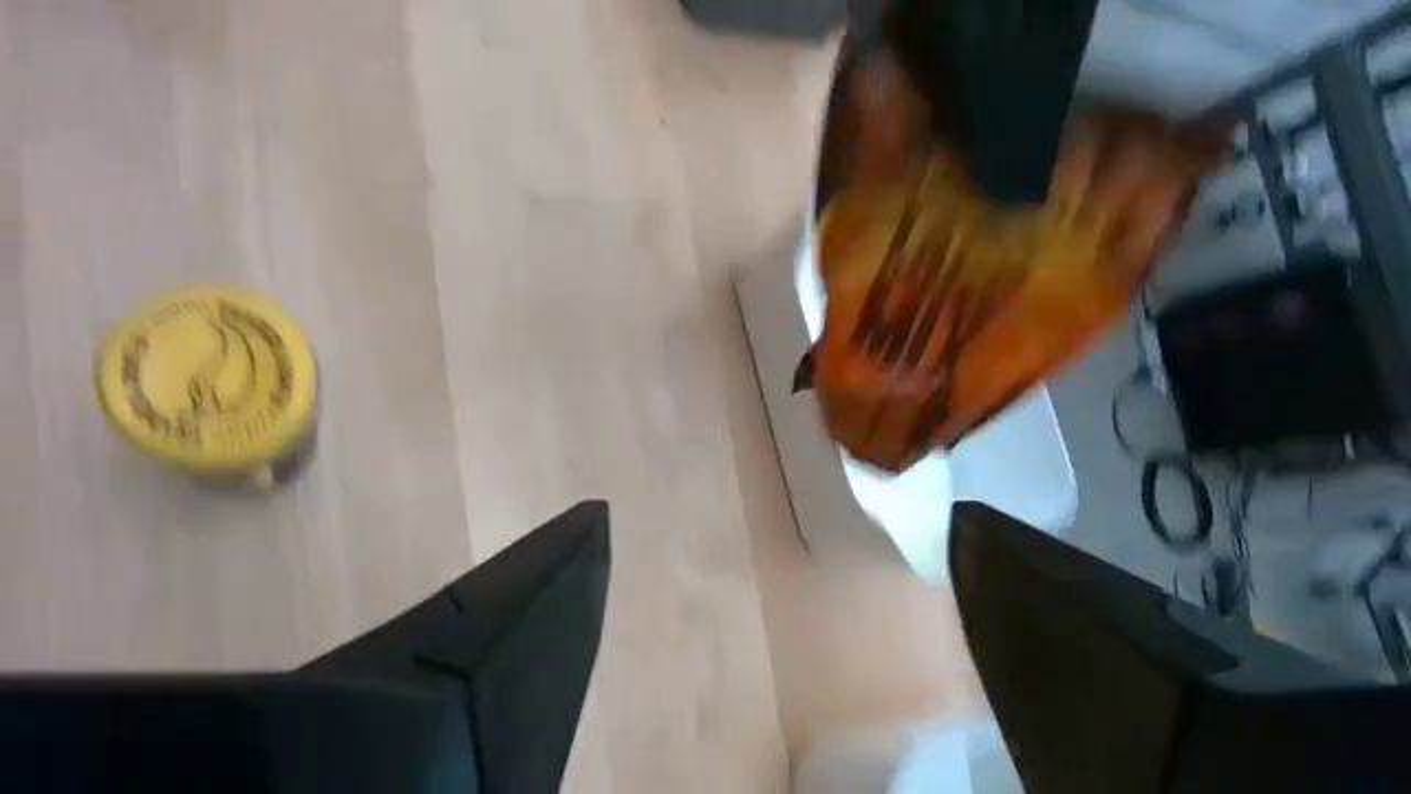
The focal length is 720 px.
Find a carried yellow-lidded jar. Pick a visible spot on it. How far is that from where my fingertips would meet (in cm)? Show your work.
Where the fingertips would meet: pixel (777, 520), depth ≈ 10.9 cm
Carried yellow-lidded jar: pixel (208, 367), depth ≈ 18.3 cm
Ahead = object depth - fingertip depth = 18.3 - 10.9 = 7.4 cm
Right of the fingertips ≈ -14.0 cm
Down from the fingertips ≈ -2.7 cm
Straight-line distance = √(ahead² + right² + down²) = √(7.4² + (-14.0)² + (-2.7)²) = 16.1 cm
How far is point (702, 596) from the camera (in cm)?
35.4
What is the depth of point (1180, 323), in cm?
209.9
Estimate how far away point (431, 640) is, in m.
0.06
